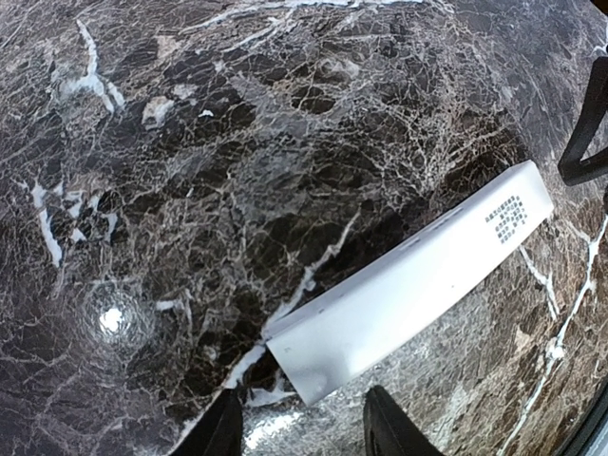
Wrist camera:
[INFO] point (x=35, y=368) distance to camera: 10.5 centimetres
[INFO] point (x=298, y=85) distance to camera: 14.0 centimetres
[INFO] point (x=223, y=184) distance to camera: 12.9 centimetres
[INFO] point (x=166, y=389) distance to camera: 11.6 centimetres
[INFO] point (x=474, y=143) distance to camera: 15.5 centimetres
